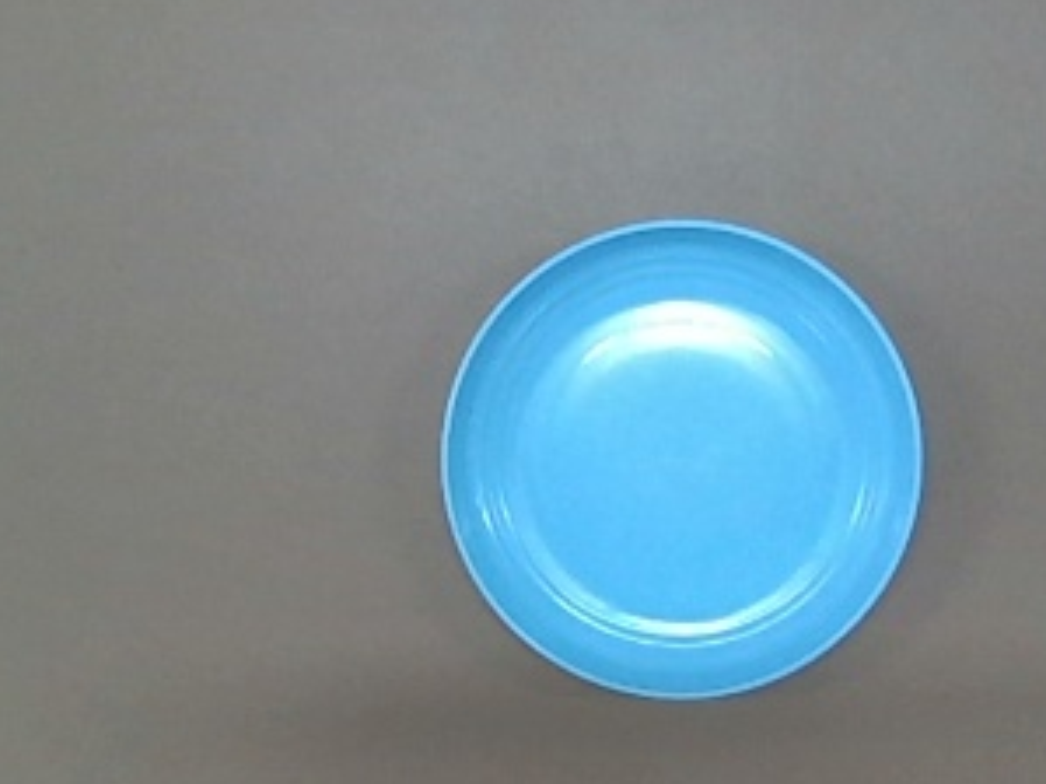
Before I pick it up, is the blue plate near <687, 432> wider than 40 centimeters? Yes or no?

no

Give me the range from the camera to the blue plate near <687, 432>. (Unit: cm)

about 57.3 centimeters

